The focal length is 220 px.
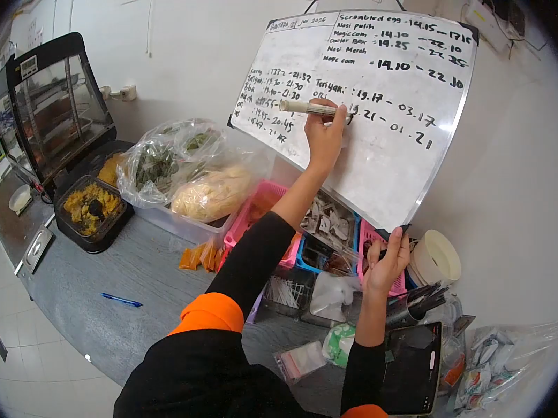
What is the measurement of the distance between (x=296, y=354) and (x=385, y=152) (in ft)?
1.593

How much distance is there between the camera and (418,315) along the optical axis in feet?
1.493

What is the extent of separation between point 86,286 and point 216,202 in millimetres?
474

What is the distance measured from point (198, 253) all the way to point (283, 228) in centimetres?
31.3

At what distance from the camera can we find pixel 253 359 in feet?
1.345

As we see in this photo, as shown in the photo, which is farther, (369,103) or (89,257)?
(89,257)

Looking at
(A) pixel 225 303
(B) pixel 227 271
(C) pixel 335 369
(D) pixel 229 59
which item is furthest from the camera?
(D) pixel 229 59

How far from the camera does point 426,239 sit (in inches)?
23.85

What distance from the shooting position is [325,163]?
296 mm

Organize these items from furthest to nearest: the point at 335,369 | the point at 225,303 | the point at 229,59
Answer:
the point at 229,59
the point at 335,369
the point at 225,303

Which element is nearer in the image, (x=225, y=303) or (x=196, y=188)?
(x=225, y=303)

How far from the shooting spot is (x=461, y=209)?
2.435 feet

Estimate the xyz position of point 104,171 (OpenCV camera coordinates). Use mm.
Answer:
(-664, -155, 609)

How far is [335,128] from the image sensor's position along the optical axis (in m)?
0.291

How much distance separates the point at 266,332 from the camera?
1.541 feet

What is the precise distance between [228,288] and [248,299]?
0.109 ft

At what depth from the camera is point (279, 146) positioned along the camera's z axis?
456mm

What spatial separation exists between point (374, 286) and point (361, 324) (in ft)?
0.258

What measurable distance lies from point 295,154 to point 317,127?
12.9 cm

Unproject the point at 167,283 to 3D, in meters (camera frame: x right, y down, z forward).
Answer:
(-0.298, 0.199, 0.494)

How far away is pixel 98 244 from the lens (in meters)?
0.484

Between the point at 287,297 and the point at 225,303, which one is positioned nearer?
the point at 225,303

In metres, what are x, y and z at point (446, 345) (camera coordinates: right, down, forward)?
(0.543, 0.419, 0.411)
